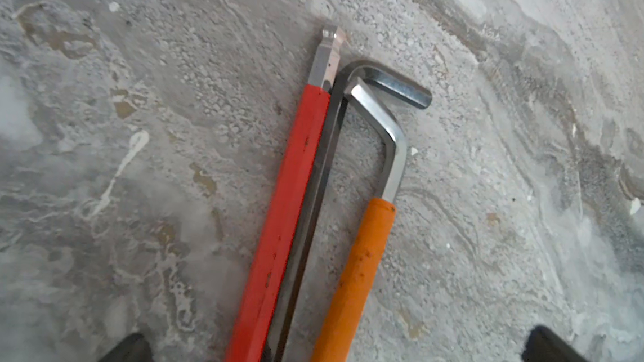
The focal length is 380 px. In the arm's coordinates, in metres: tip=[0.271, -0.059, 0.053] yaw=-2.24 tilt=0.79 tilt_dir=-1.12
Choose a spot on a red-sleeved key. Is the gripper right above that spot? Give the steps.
Red-sleeved key: at (275, 243)
Spot straight below the gripper: (287, 319)
Gap right in the image ≈ -0.006 m
Gap up in the image ≈ 0.024 m
Image right, in the arm's axes = (cos(yaw), sin(yaw)) = (cos(-2.24), sin(-2.24)) = (-0.620, -0.784)
Image up, in the arm's axes = (-sin(yaw), cos(yaw)) = (0.784, -0.620)
Move = gap right × image right + gap up × image up = -0.006 × (-0.620, -0.784) + 0.024 × (0.784, -0.620) = (0.023, -0.010) m
New position = tip + move = (0.271, -0.059) + (0.023, -0.010) = (0.294, -0.069) m
Length of the move = √(0.023² + (-0.010)²) = 0.025 m
Lined up (within 0.02 m)? 0.025 ≥ 0.02, so no
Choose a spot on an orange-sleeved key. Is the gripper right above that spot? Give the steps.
Orange-sleeved key: at (354, 289)
Spot straight below the gripper: (287, 319)
Gap right in the image ≈ 0.024 m
Gap up in the image ≈ 0.009 m
Image right, in the arm's axes = (cos(yaw), sin(yaw)) = (cos(-2.24), sin(-2.24)) = (-0.620, -0.784)
Image up, in the arm's axes = (-sin(yaw), cos(yaw)) = (0.784, -0.620)
Move = gap right × image right + gap up × image up = 0.024 × (-0.620, -0.784) + 0.009 × (0.784, -0.620) = (-0.008, -0.024) m
New position = tip + move = (0.271, -0.059) + (-0.008, -0.024) = (0.263, -0.083) m
Length of the move = √((-0.008)² + (-0.024)²) = 0.025 m
Lined up (within 0.02 m)? 0.025 ≥ 0.02, so no
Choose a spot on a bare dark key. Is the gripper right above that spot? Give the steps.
Bare dark key: at (392, 88)
Spot straight below the gripper: (287, 319)
Gap right in the image ≈ 0.043 m
Gap up in the image ≈ 0.083 m
Image right, in the arm's axes = (cos(yaw), sin(yaw)) = (cos(-2.24), sin(-2.24)) = (-0.620, -0.784)
Image up, in the arm's axes = (-sin(yaw), cos(yaw)) = (0.784, -0.620)
Move = gap right × image right + gap up × image up = 0.043 × (-0.620, -0.784) + 0.083 × (0.784, -0.620) = (0.038, -0.085) m
New position = tip + move = (0.271, -0.059) + (0.038, -0.085) = (0.309, -0.144) m
Length of the move = √(0.038² + (-0.085)²) = 0.093 m
Lined up (within 0.02 m)? 0.093 ≥ 0.02, so no
